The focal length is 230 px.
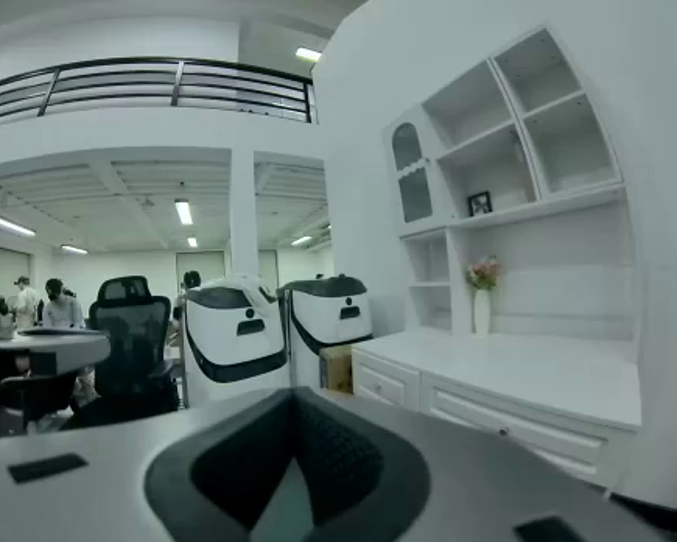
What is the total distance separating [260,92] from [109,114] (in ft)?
5.48

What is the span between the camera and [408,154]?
1.16m

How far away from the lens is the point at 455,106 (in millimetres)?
1056

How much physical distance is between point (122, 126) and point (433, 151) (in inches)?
99.06

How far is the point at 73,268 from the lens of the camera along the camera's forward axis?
3.31 meters

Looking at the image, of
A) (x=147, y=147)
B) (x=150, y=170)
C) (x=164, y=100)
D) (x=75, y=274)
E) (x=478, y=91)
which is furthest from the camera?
(x=75, y=274)

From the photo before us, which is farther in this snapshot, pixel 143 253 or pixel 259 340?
pixel 143 253

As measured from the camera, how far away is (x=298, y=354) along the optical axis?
1.49m

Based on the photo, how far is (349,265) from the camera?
214.3 centimetres

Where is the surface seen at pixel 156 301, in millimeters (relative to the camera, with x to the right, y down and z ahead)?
(-1052, 180, 1110)

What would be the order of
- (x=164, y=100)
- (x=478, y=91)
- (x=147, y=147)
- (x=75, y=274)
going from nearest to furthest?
(x=478, y=91) → (x=147, y=147) → (x=164, y=100) → (x=75, y=274)

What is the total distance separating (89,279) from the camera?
352.6 cm

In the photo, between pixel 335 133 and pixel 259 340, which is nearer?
pixel 259 340

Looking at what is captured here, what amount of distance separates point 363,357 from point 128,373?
4.202 ft

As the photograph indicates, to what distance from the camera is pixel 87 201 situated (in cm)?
226.5

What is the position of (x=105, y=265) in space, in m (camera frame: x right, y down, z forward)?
(-5.244, -0.145, 3.751)

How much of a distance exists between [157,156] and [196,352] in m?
1.95

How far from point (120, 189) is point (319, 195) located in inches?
121.34

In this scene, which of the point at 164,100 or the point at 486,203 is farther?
the point at 164,100

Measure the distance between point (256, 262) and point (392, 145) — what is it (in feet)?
4.68

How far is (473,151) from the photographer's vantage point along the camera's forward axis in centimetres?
97.0

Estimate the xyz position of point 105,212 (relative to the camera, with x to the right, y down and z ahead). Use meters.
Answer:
(-3.896, -1.040, 2.739)

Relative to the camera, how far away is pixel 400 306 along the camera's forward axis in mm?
1637
